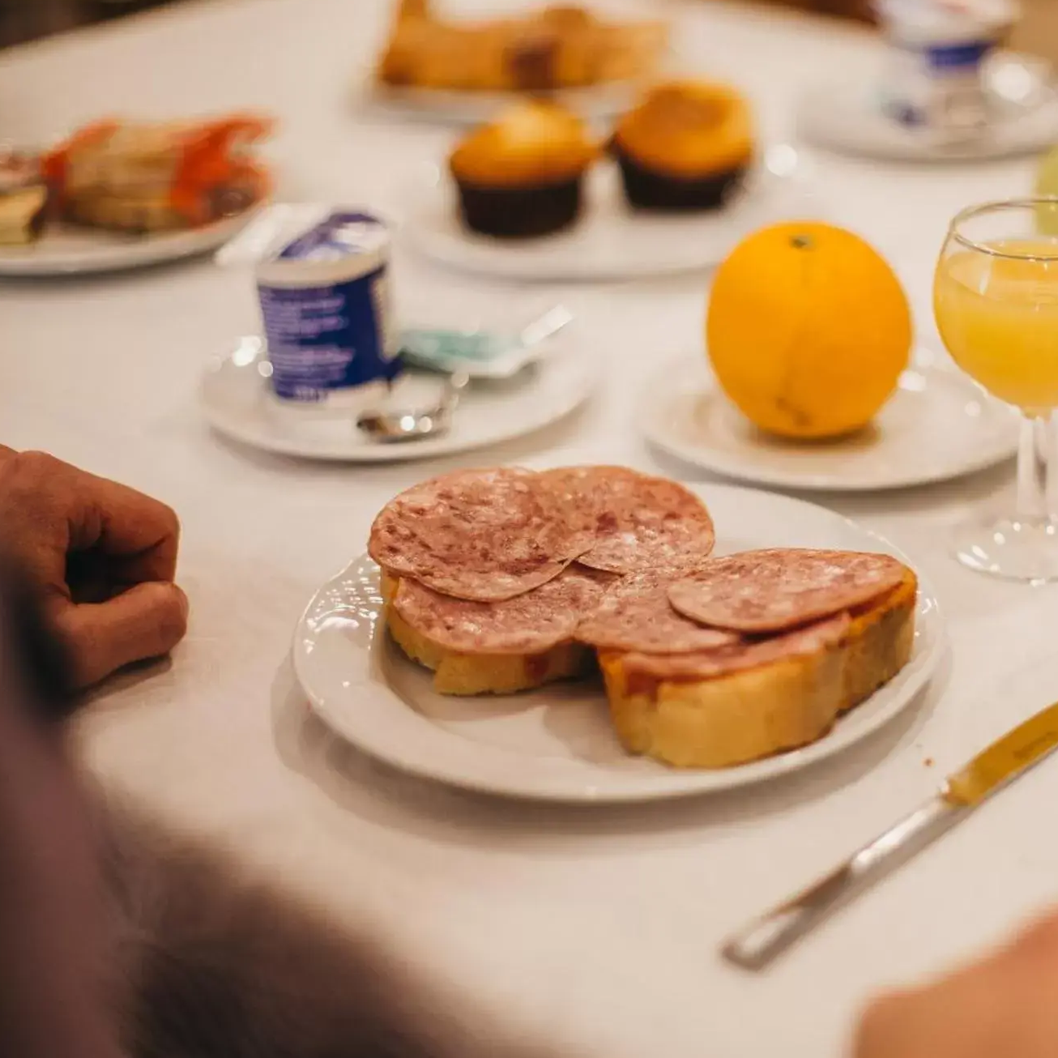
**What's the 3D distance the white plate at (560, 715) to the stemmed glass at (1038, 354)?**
22.3 cm

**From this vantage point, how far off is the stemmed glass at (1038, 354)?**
85.8 cm

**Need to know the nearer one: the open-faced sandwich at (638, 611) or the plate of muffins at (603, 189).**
The open-faced sandwich

